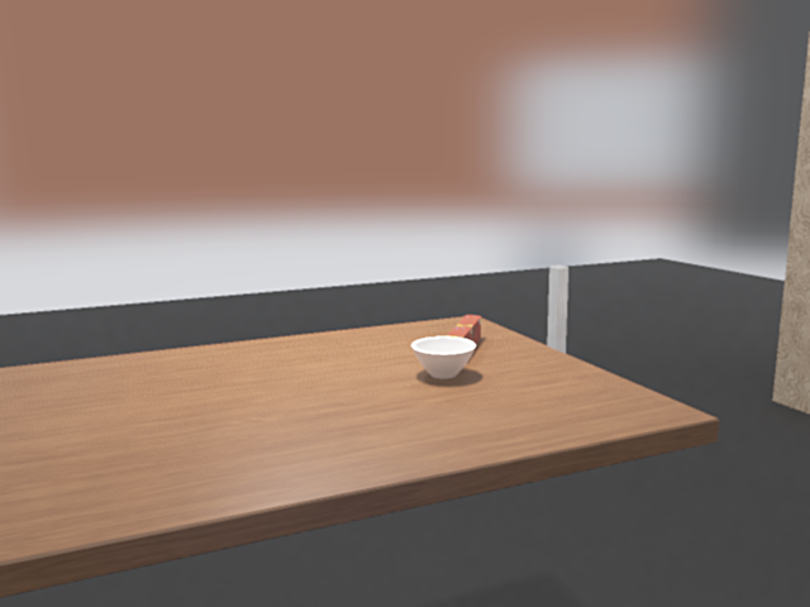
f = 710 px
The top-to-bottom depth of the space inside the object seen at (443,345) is 37mm.
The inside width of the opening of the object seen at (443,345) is 78mm.
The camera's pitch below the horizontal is 12 deg.
